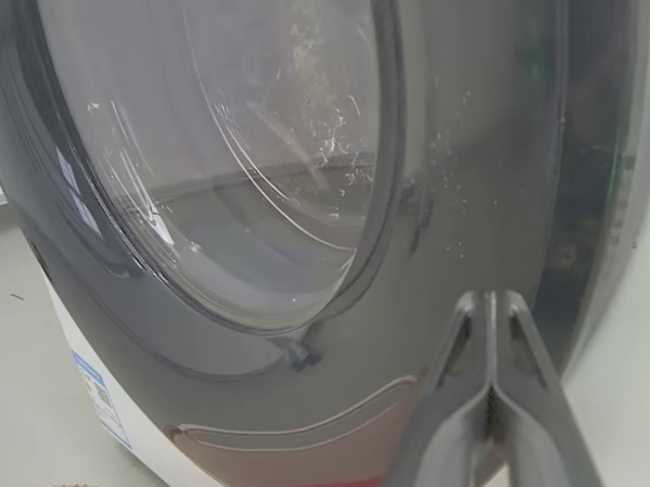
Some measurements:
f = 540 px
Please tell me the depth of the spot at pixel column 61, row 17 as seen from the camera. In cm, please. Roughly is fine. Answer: 35 cm
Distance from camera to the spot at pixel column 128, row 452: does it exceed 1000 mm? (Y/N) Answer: N
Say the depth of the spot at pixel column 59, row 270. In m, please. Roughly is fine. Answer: 0.43 m
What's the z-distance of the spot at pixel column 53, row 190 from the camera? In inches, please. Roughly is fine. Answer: 16 in
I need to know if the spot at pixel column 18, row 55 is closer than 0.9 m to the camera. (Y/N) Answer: Y
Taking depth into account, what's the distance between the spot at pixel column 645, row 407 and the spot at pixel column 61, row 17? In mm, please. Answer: 368 mm
